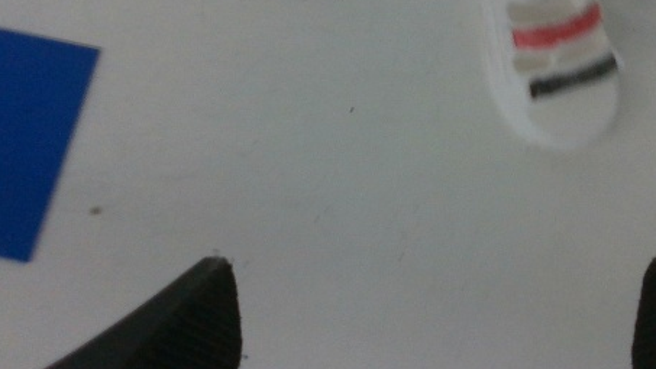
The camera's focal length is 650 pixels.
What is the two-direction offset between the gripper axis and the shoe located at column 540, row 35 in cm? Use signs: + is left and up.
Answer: (-5, +1)
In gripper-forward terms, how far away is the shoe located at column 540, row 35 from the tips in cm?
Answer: 18
